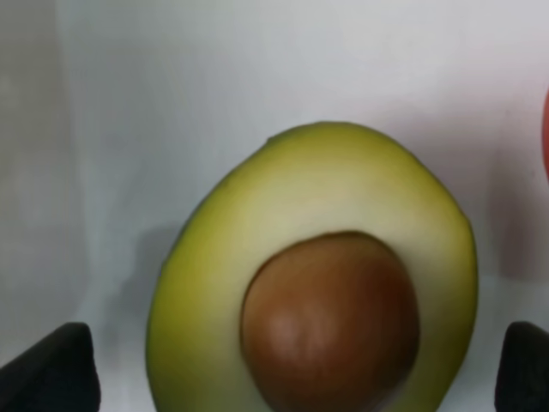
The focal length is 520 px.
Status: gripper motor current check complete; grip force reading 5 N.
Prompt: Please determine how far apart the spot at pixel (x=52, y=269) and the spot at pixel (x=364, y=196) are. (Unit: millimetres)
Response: Approx. 86 millimetres.

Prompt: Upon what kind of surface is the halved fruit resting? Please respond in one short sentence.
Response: The halved fruit is resting on a pale, greyish-white surface.

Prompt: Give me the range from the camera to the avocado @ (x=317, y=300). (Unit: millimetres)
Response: Approx. 96 millimetres.

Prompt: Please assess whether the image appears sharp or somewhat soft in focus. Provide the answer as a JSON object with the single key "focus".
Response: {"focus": "somewhat soft"}

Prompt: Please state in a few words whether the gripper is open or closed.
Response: The gripper is open.

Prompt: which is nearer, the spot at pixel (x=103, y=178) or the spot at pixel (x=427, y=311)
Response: The spot at pixel (x=427, y=311).

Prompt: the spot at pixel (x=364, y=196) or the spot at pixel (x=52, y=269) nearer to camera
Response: The spot at pixel (x=364, y=196).

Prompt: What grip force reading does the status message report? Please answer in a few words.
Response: 5 N

